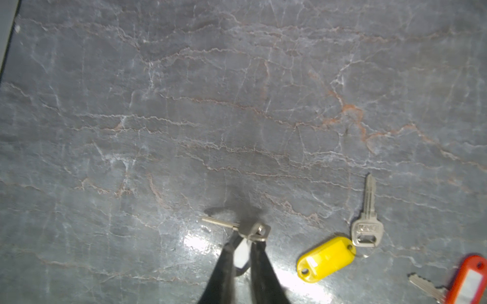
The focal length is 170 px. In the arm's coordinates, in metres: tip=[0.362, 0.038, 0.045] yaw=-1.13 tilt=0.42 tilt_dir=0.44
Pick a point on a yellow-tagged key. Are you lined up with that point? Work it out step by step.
Yellow-tagged key: pixel (332, 255)
Where the gripper would land: (241, 218)
Error right in the image ≈ 0.070 m
Error up in the image ≈ -0.027 m
Image right, in the arm's axes = (cos(yaw), sin(yaw)) = (cos(-1.13), sin(-1.13)) = (0.427, -0.904)
Image up, in the arm's axes = (-sin(yaw), cos(yaw)) = (0.904, 0.427)
Move = error right × image right + error up × image up = 0.070 × (0.427, -0.904) + (-0.027) × (0.904, 0.427) = (0.005, -0.075) m
Goal = tip + move = (0.362, 0.038) + (0.005, -0.075) = (0.367, -0.037) m
Distance to move = √(0.005² + (-0.075)²) = 0.075 m
Lined up (within 0.02 m)? 0.075 ≥ 0.02, so no
